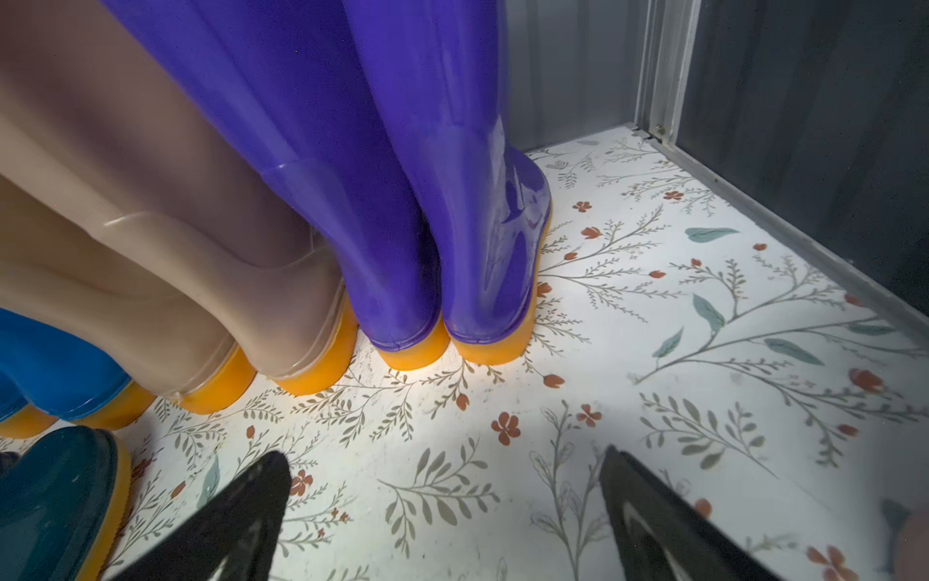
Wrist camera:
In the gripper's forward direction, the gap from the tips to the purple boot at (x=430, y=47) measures 0.052m.
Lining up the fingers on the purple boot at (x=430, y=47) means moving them 0.007m left and 0.103m up.
